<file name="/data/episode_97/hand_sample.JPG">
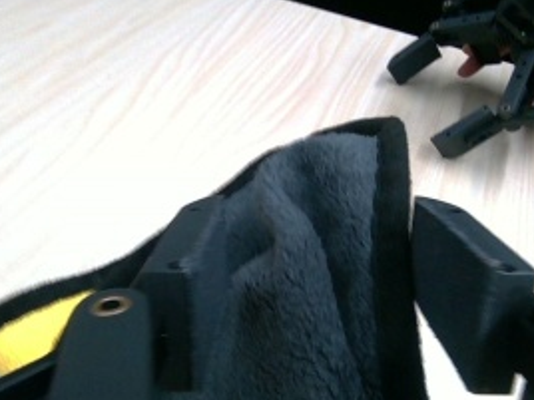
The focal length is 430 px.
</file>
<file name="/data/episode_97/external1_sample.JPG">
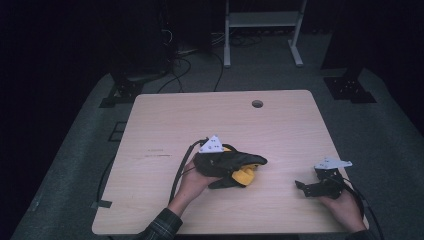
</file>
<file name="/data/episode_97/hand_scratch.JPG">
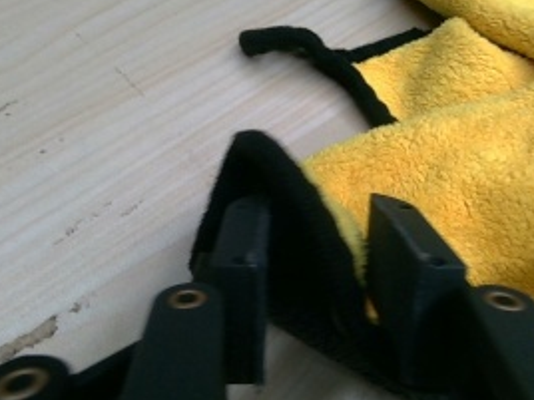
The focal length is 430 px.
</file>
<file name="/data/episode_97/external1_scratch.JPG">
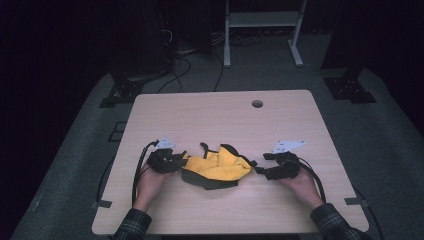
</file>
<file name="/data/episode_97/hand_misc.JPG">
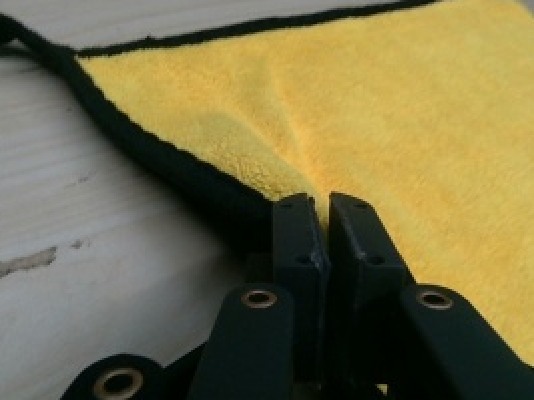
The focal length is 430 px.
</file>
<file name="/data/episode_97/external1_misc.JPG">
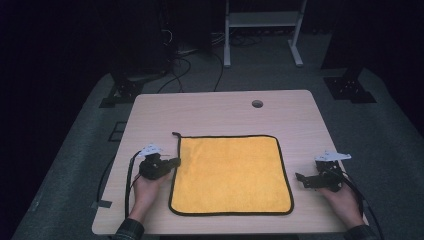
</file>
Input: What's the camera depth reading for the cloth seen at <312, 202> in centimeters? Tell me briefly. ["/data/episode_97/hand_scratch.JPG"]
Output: Estimated at 9.6 cm.
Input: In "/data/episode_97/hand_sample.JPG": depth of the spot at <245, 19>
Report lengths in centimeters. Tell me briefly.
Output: About 41.6 cm.
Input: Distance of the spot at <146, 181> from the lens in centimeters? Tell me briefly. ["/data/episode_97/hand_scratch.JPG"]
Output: Estimated at 15.1 cm.
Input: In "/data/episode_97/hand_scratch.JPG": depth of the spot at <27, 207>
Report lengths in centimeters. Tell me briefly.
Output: Looks like 14.3 cm.
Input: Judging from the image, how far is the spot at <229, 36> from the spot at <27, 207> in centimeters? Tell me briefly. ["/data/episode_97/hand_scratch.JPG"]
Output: Somewhere around 10.5 cm.
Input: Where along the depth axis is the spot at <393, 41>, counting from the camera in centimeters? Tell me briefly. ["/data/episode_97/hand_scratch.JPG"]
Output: About 18.7 cm from the camera.
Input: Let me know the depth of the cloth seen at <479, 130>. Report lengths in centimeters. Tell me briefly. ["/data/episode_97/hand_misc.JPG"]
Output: The depth is 22.5 cm.
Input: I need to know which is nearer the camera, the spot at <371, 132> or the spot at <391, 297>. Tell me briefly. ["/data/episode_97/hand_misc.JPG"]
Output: It's the spot at <391, 297>.
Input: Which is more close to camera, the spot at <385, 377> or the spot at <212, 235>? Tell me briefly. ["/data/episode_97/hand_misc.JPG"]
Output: I'd say the spot at <385, 377>.
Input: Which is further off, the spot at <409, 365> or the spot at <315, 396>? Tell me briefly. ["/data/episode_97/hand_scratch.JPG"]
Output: I'd go with the spot at <315, 396>.
